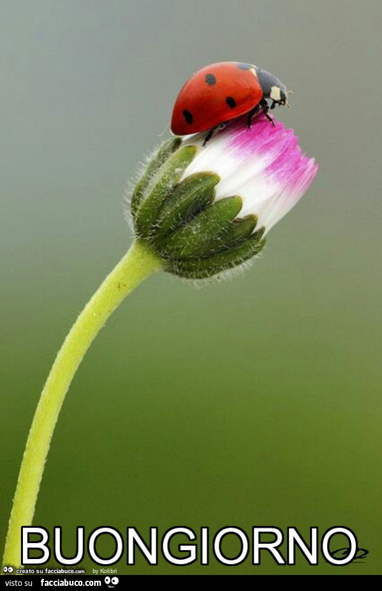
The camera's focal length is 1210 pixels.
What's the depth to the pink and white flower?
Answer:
68 mm
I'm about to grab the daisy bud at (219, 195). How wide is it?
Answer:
8 mm
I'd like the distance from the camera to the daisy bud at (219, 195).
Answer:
68 mm
